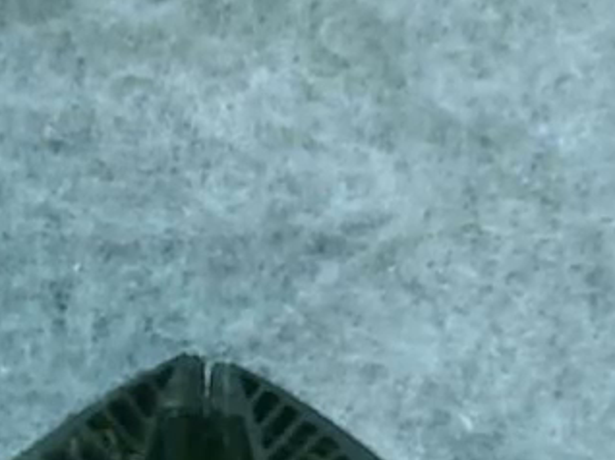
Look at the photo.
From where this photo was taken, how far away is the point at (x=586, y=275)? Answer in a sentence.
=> It's roughly 13.9 cm from the lens.
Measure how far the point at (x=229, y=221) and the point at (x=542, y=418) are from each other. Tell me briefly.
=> Roughly 5.8 cm in a straight line.
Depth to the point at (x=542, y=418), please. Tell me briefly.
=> 13.6 cm.
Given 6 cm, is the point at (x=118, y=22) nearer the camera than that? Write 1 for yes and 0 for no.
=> 0
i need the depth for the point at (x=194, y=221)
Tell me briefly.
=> Estimated at 14.3 cm.
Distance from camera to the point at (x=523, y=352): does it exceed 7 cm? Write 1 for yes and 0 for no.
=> 1
